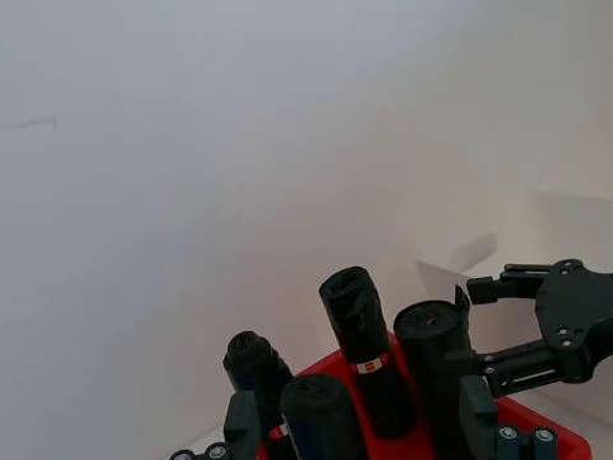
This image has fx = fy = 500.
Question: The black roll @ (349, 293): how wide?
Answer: roughly 3.8 cm

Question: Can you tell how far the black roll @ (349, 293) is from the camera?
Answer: roughly 38.9 cm

